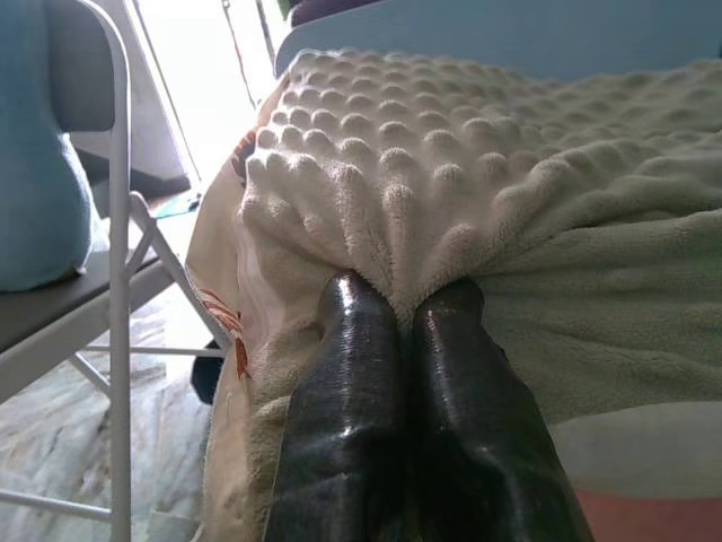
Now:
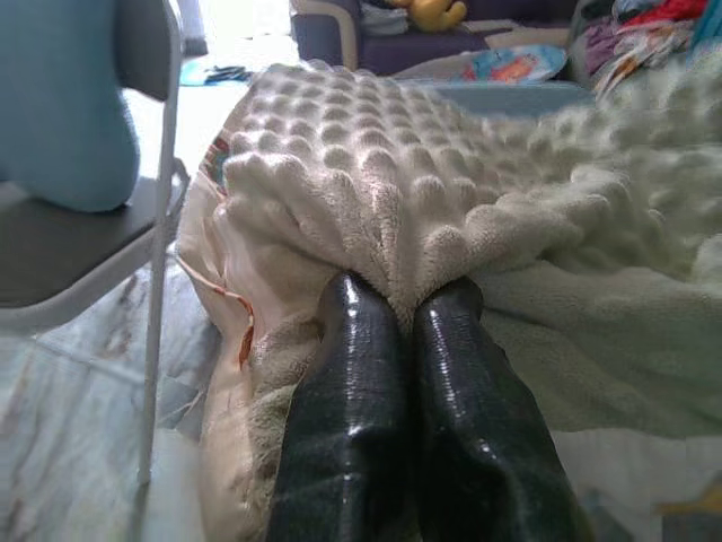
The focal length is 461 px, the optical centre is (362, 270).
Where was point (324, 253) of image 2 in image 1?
moved
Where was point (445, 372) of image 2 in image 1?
on the gripper
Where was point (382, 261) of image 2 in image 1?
moved
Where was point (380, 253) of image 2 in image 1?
moved
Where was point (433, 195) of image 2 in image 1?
moved
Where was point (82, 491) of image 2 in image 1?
out of view
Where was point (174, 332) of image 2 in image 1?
[165, 454]
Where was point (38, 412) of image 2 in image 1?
out of view
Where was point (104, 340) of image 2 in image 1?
[75, 482]
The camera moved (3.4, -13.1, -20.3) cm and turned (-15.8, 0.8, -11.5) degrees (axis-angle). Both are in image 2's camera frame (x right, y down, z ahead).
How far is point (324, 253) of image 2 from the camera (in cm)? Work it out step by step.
Match in image 1: it moved, so can't triangulate
Estimated depth ≈ 10.2 cm
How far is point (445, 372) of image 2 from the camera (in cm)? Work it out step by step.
Match in image 1: it moves with the camera, so can't triangulate
Estimated depth ≈ 6.5 cm
